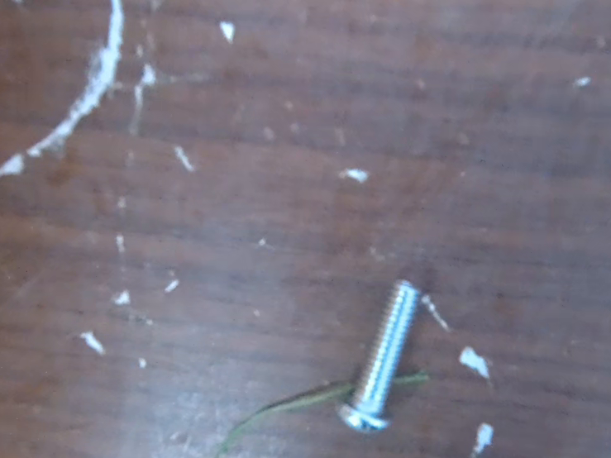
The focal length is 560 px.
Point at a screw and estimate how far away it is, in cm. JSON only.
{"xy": [363, 417], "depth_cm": 9.0}
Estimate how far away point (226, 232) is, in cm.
9.2
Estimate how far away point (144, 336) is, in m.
0.10
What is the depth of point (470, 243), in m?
0.09
